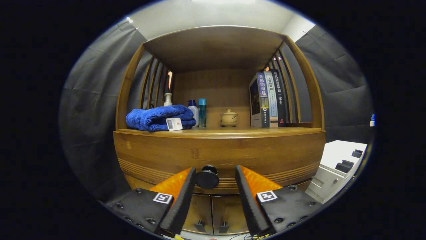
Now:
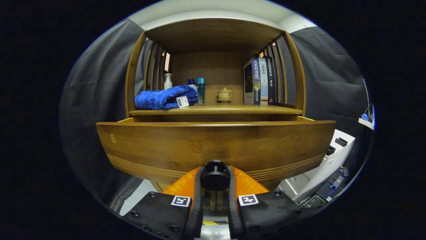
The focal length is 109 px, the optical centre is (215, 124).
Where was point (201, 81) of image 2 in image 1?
[203, 102]
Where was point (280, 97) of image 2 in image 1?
[292, 116]
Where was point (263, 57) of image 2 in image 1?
[269, 71]
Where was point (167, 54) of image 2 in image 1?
[170, 72]
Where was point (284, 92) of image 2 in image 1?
[296, 109]
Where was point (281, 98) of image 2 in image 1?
[293, 117]
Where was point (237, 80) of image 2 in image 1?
[243, 100]
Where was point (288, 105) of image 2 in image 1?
[302, 124]
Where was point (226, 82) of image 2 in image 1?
[230, 104]
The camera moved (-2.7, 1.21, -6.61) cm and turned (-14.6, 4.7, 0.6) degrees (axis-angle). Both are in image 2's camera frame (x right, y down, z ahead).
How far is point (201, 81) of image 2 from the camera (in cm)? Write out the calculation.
Match in image 1: (203, 102)
Lens distortion: too large to triangulate
Estimated depth ≈ 48.5 cm
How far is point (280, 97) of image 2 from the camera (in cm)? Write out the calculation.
Match in image 1: (292, 116)
Lens distortion: too large to triangulate
Estimated depth ≈ 37.8 cm
